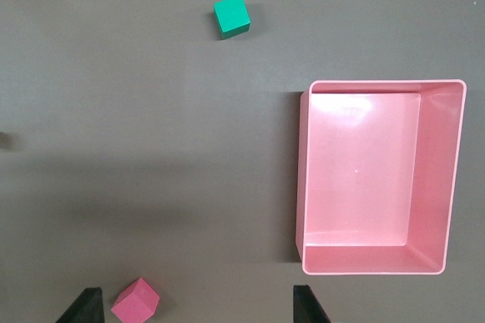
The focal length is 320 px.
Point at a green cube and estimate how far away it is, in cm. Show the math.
Location: (229, 11)
Endpoints: (217, 21), (246, 11)
Size in the image = sqrt((246 - 217)^2 + (21 - 11)^2) = 31 px
Actual size: about 5.1 cm
Distance from the camera = focal length * actual size / size in the image = 320 * 5.1 / 31 = 52.6 cm
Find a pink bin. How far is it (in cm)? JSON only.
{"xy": [380, 140], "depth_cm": 60.9}
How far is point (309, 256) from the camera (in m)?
0.609
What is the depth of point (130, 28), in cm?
58.4
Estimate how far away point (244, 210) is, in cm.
64.0
